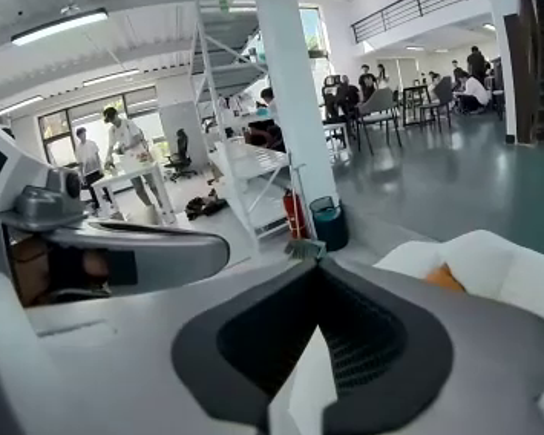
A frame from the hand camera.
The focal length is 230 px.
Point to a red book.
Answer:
Not found
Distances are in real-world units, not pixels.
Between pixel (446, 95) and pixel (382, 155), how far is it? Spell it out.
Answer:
One hundred forty-four centimetres
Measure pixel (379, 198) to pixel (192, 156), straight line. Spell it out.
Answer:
Five hundred forty-one centimetres
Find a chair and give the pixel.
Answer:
(506, 271)
